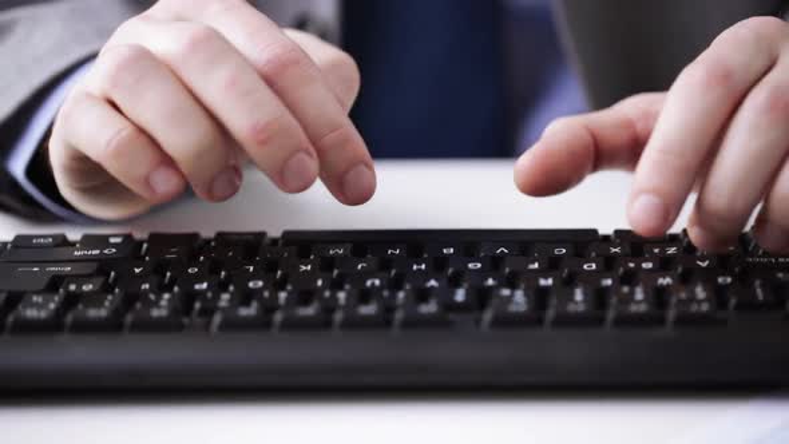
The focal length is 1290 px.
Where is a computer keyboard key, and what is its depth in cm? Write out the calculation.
Location: (242, 318)
Opposite edges: (214, 320), (270, 317)
Size in pixels = sqrt((270 - 214)^2 + (320 - 317)^2) = 56 px
Real size ≈ 1.7 cm
Depth = focal length * real size / size in pixels = 1290 * 1.7 / 56 = 39.2 cm
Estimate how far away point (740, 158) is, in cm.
42.5
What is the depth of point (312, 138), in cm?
46.6
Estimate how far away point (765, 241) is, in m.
0.43
